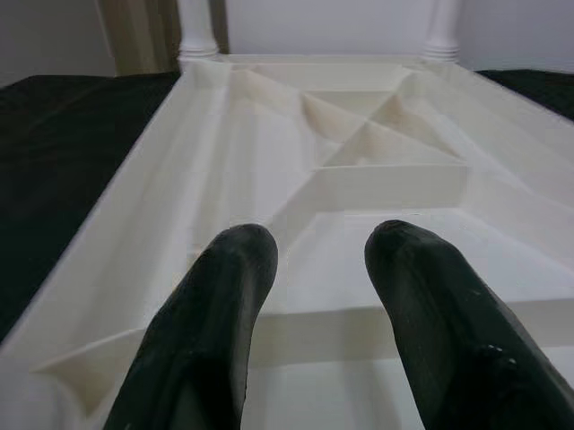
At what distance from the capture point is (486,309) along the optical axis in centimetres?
6.1

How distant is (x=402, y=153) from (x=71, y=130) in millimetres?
288

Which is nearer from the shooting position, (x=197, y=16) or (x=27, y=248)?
(x=27, y=248)

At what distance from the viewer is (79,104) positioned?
15.17 inches

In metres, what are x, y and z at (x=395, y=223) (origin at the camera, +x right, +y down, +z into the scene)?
(0.027, 0.003, 0.095)

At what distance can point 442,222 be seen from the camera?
8.33 inches

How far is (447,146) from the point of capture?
25.9 cm

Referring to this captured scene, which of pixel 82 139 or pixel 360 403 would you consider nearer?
pixel 360 403

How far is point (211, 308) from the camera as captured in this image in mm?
62

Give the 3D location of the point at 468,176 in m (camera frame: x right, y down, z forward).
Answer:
(0.105, -0.021, 0.217)

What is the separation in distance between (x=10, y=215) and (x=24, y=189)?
0.112ft

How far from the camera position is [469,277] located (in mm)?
67

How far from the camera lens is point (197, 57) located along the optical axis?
412mm

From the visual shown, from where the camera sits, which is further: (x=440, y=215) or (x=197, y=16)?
(x=197, y=16)

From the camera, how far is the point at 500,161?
0.280 metres

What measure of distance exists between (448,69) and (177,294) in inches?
17.98

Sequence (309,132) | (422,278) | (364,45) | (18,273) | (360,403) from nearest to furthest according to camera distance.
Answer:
(422,278) < (360,403) < (18,273) < (309,132) < (364,45)

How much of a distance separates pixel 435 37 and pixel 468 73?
7.2cm

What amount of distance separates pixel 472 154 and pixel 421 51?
23.6 cm

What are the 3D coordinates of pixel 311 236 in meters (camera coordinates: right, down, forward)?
(0.010, 0.012, 0.190)

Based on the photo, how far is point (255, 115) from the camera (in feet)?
1.141

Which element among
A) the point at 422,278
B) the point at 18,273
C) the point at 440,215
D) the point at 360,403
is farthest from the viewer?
the point at 440,215

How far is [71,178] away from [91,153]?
4.2 cm
